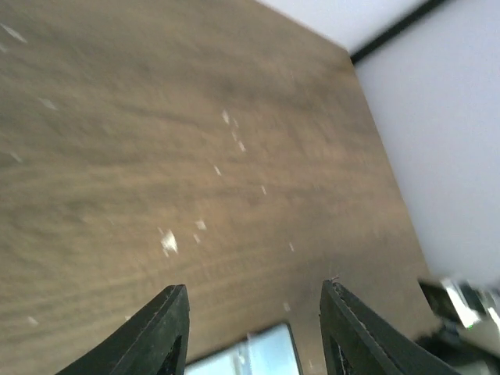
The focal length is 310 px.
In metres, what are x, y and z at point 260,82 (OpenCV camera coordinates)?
(0.012, -0.177, 0.502)

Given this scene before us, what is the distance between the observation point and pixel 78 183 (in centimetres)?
26.5

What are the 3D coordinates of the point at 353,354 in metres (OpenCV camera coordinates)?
(0.022, 0.036, 0.066)

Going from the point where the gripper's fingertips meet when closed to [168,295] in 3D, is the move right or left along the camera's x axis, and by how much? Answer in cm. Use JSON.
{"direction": "left", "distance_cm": 2.4}

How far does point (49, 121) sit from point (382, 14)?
0.758 m

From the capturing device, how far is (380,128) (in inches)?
31.95

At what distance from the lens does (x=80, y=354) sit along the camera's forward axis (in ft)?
0.740

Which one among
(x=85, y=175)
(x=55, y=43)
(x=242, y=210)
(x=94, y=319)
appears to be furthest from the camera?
(x=242, y=210)

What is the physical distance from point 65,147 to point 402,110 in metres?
0.759

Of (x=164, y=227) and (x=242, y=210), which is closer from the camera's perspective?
(x=164, y=227)

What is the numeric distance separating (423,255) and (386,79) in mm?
459

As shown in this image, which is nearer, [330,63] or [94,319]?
[94,319]

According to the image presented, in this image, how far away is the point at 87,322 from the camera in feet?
0.770

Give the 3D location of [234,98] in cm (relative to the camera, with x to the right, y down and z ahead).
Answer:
(-2.7, -13.2, 44.3)

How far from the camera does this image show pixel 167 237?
30.3 cm

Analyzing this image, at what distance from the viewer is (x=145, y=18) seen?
1.259 ft

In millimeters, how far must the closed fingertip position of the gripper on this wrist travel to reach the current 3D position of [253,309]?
264

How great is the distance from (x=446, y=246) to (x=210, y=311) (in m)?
0.632

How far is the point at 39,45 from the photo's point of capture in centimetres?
28.4

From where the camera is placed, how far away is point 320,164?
1.753ft

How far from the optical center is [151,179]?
313 millimetres

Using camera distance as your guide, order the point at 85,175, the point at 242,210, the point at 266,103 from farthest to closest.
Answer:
the point at 266,103 > the point at 242,210 > the point at 85,175

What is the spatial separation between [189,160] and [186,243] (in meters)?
0.097

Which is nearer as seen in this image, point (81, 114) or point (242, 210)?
point (81, 114)

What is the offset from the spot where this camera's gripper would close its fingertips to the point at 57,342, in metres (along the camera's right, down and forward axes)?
(-0.142, 0.076, 0.124)

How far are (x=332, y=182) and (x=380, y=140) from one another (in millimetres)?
303

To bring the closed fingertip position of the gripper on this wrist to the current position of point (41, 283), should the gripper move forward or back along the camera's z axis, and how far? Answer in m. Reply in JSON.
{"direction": "forward", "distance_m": 0.129}
